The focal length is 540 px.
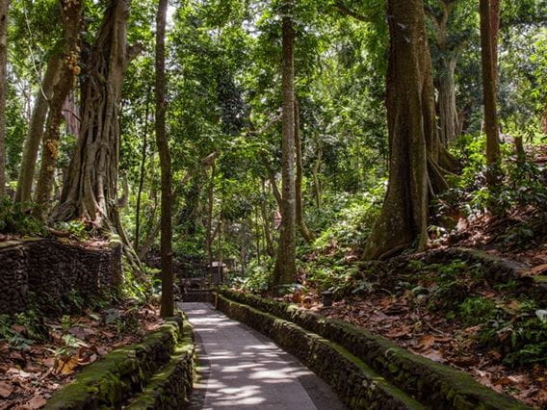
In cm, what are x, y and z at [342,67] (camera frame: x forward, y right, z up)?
(2353, 299, 598)

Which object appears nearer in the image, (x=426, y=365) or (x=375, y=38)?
(x=426, y=365)

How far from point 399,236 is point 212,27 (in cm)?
999

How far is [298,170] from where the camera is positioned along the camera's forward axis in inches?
757

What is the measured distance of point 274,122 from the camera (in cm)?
2170

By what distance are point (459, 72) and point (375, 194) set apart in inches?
509

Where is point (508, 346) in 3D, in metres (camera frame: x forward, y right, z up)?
(4.96, 2.13, -1.29)

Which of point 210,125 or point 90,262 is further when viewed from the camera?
point 210,125

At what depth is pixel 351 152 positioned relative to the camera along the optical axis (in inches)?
1104

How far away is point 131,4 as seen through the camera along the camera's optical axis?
15.8 meters

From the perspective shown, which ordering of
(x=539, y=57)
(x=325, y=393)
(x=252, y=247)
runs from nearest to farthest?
(x=325, y=393)
(x=539, y=57)
(x=252, y=247)

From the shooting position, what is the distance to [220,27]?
53.8ft

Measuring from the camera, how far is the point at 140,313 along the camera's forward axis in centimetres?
1026

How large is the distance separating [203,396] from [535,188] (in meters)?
5.60

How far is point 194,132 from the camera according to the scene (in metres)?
18.9

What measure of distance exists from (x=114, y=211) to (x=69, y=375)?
27.7ft

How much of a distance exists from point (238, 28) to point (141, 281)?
10.1 meters

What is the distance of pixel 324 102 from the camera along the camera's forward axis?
23096mm

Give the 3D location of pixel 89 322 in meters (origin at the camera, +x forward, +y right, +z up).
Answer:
(8.19, -2.86, -1.83)

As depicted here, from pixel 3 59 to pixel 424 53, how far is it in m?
8.32

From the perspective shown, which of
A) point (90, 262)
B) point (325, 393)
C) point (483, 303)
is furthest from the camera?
point (90, 262)

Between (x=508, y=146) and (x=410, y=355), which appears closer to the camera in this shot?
(x=410, y=355)

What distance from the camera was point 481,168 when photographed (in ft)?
35.2
